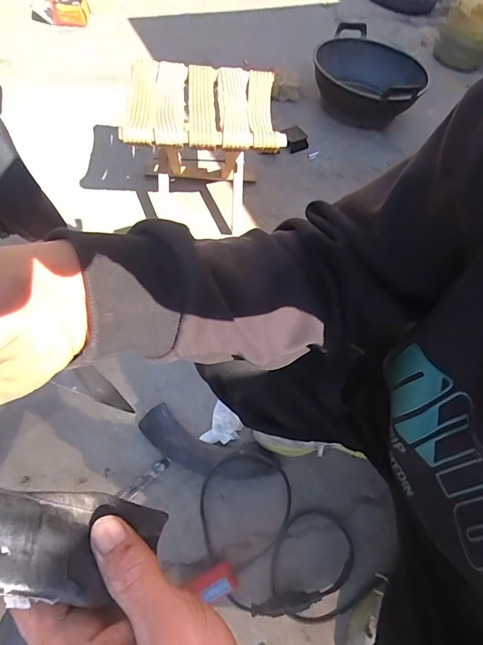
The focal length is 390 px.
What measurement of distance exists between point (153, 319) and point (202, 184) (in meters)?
0.951

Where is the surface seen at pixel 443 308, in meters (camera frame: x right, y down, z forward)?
(0.135, -0.009, 0.265)

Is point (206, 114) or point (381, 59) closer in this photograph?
point (206, 114)

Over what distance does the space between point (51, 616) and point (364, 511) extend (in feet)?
2.019

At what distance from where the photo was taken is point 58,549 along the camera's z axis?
0.179 metres

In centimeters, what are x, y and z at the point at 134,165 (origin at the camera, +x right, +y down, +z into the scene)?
(-28.8, -42.1, 106.5)

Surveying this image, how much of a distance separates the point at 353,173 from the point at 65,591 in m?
1.267

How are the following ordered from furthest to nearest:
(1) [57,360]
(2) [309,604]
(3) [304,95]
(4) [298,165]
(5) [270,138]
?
(3) [304,95]
(4) [298,165]
(5) [270,138]
(2) [309,604]
(1) [57,360]

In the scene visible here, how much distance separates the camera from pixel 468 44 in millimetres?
1427

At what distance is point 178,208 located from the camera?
110.4 centimetres

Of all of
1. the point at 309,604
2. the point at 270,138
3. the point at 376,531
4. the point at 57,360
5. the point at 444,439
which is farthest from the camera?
the point at 270,138

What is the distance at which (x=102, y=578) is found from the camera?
18.2cm

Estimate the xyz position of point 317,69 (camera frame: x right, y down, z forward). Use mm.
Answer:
(246, -815, 1294)

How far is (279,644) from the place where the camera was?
0.567 meters

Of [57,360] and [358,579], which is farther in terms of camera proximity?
[358,579]

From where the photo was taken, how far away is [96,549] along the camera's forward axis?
0.188 m

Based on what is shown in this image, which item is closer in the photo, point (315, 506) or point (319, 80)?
point (315, 506)

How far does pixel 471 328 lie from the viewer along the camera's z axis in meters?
0.253

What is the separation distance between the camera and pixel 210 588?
0.560 metres

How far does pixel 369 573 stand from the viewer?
619 millimetres

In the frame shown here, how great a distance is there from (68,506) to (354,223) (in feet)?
0.838

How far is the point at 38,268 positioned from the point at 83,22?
1.753 meters

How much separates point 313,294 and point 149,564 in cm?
19.7
